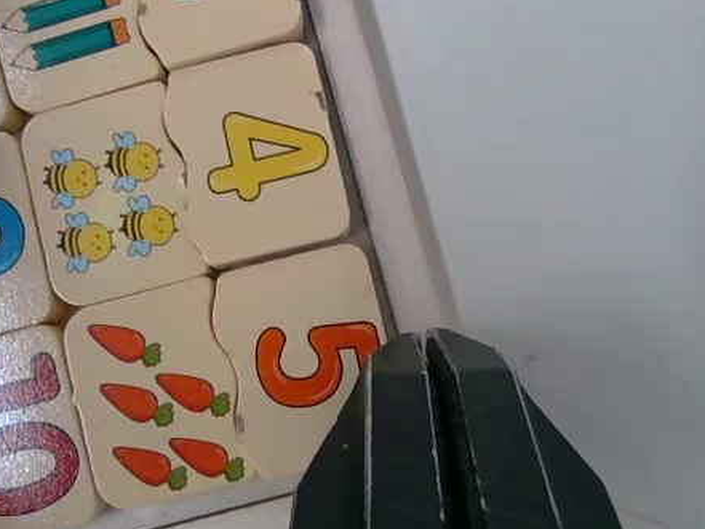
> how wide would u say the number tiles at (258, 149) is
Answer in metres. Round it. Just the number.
0.03
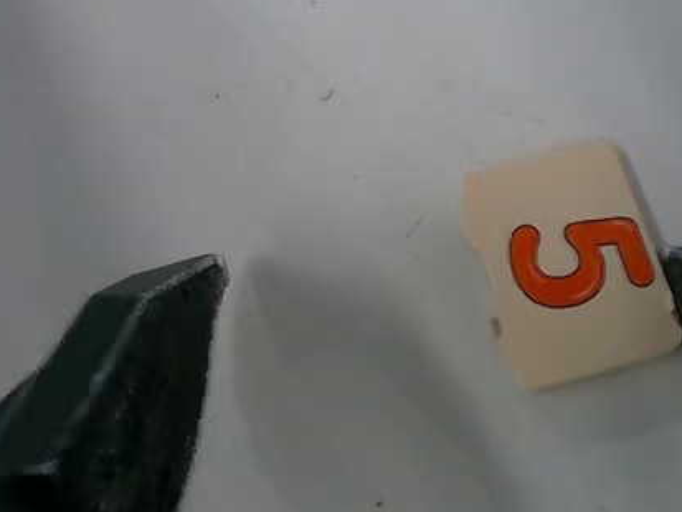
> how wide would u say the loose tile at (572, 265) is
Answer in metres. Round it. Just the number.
0.03
